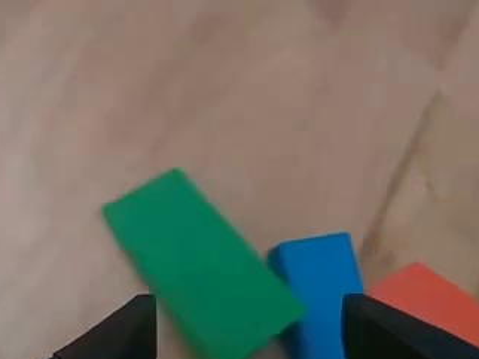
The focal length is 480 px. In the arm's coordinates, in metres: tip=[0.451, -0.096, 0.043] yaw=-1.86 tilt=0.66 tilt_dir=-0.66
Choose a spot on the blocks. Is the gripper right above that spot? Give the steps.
Blocks: at (200, 267)
Where the gripper would land: (215, 329)
Offset right in the image ≈ -0.002 m
Offset up in the image ≈ 0.018 m
Image right, in the arm's axes = (cos(yaw), sin(yaw)) = (cos(-1.86), sin(-1.86)) = (-0.285, -0.958)
Image up, in the arm's axes = (-sin(yaw), cos(yaw)) = (0.958, -0.285)
Move = offset right × image right + offset up × image up = -0.002 × (-0.285, -0.958) + 0.018 × (0.958, -0.285) = (0.018, -0.003) m
Target = tip + move = (0.451, -0.096) + (0.018, -0.003) = (0.469, -0.099) m
Distance to move = √(0.018² + (-0.003)²) = 0.018 m
Lined up (within 0.02 m)? 0.018 < 0.02, so yes
